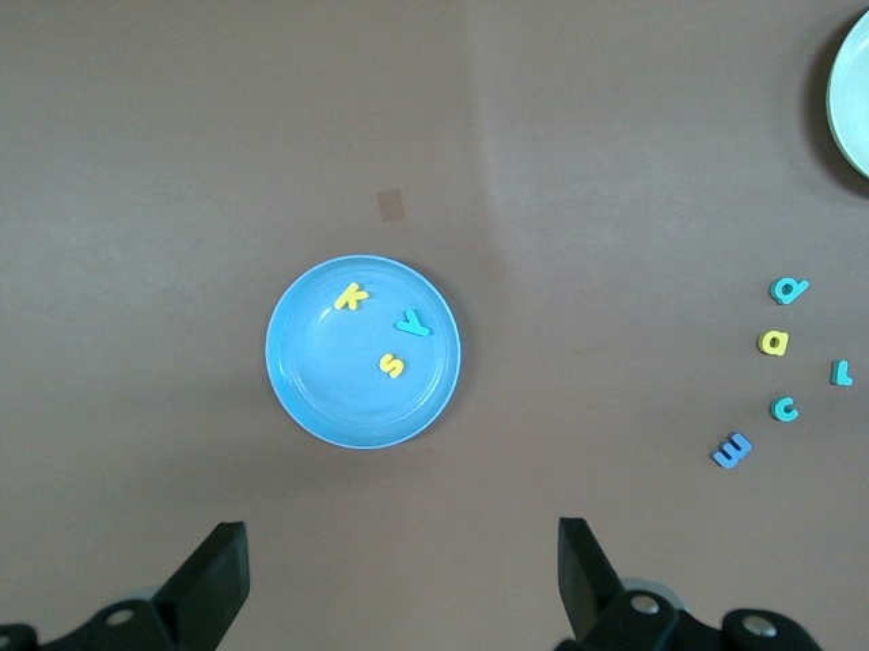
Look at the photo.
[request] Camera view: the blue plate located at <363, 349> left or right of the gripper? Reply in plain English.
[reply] Relative to my fingers, the blue plate located at <363, 349> is on my left.
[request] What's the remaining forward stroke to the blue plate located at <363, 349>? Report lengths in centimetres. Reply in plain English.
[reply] Along where the gripper points, the separation between its tips and the blue plate located at <363, 349> is 38.7cm.
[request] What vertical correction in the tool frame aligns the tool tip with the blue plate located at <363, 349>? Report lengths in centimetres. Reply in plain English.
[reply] In the end effector frame, the vertical misalignment between the approach axis and the blue plate located at <363, 349> is 1.0cm up.
